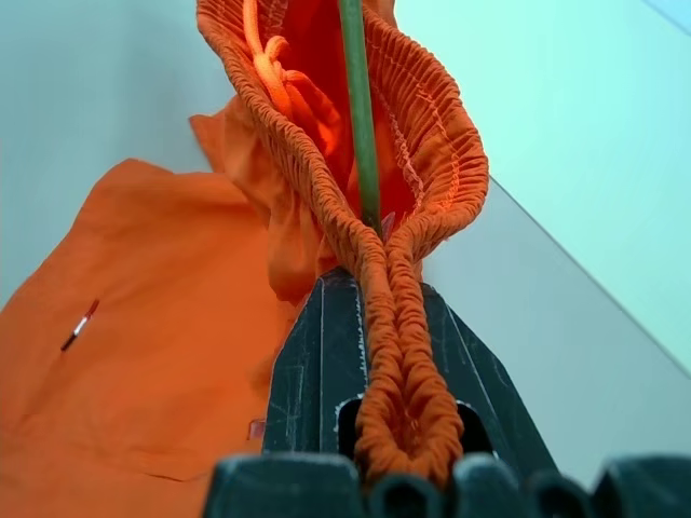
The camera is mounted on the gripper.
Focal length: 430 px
Query: how far away is pixel (137, 155) from pixel (207, 298)
I need it in mm.
Result: About 142 millimeters
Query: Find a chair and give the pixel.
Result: I'd need a view that shows the chair, and this one doesn't.
Query: Find the gathered waistband. Give the pixel, then the depth in mm.
Result: (400, 366), 62 millimeters
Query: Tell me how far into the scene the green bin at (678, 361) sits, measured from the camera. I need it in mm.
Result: I can't tell, because I don't see any green bin.
Query: Which is farther out, pixel (168, 437) or pixel (538, 165)?
Result: Pixel (538, 165)
